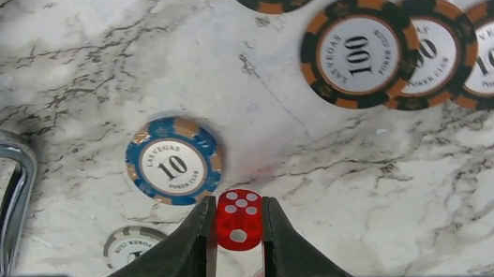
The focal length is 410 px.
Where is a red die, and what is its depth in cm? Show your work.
Location: (239, 208)
Endpoints: (239, 189), (239, 250)
Span in pixels = 250 − 189 = 61 px
True span ≈ 2.3 cm
Depth = focal length × true span / span in pixels = 410 × 2.3 / 61 = 15.5 cm
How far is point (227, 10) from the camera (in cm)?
14.1
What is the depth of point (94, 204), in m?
0.191
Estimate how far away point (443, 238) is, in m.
0.186
